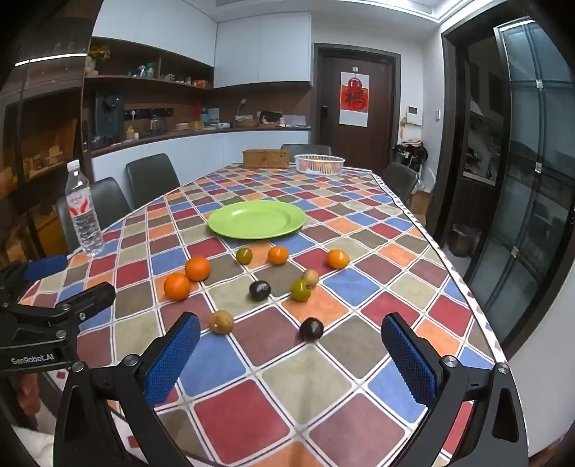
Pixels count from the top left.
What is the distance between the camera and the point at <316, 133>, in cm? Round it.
Close to 222 cm.
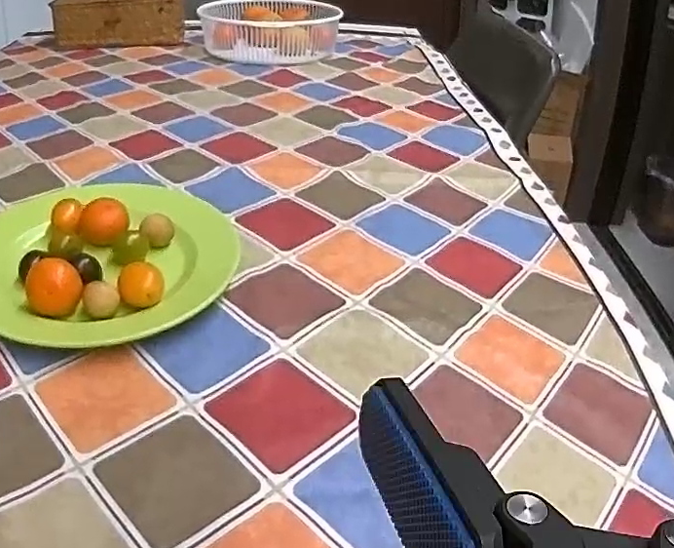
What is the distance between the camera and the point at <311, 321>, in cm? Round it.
Close to 42 cm.
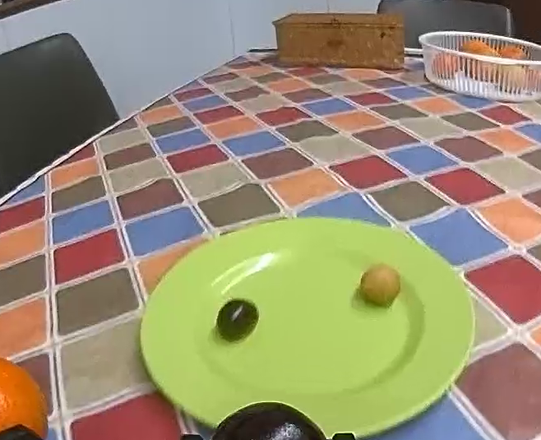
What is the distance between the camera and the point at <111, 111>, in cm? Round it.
Close to 128 cm.
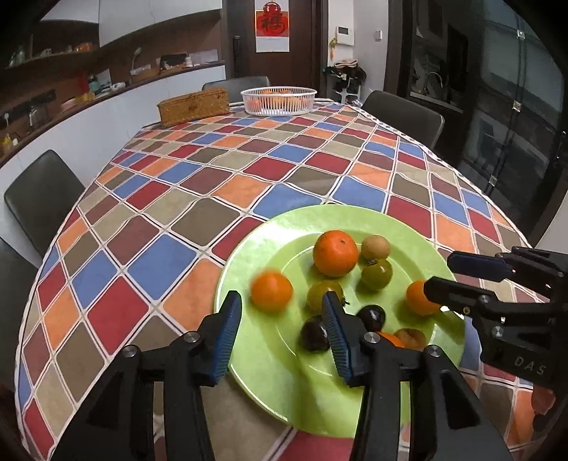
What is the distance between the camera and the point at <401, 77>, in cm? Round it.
Close to 121 cm.
